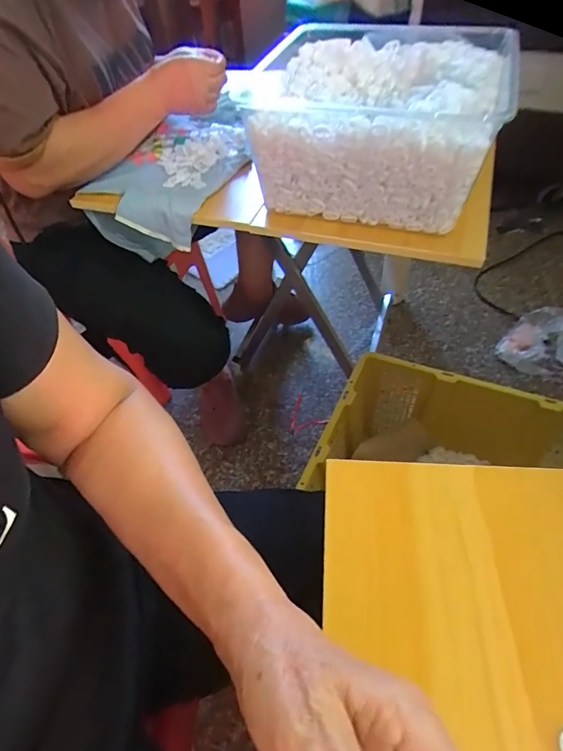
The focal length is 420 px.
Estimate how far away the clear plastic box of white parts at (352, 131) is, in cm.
58.3
